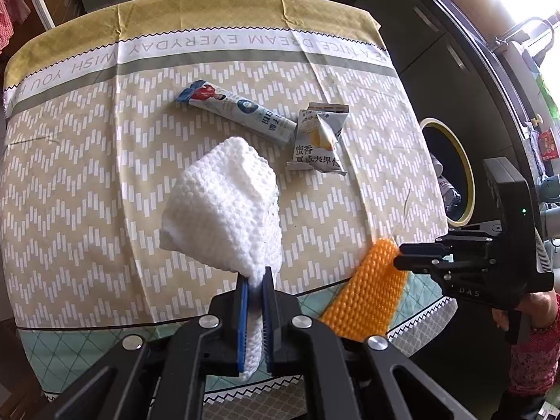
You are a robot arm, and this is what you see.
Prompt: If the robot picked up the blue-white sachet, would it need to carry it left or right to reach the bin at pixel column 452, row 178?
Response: Right

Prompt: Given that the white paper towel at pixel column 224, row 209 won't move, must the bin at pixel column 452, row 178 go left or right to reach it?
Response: Left

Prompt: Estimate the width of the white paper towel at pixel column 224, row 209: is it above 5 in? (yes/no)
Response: No

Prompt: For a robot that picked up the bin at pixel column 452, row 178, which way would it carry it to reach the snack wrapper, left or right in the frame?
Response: Left

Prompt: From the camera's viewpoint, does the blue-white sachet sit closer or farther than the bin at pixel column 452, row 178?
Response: Closer

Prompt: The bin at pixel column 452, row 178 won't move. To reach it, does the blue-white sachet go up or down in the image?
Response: Down

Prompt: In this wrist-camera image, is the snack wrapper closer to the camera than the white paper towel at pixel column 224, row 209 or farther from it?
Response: Farther

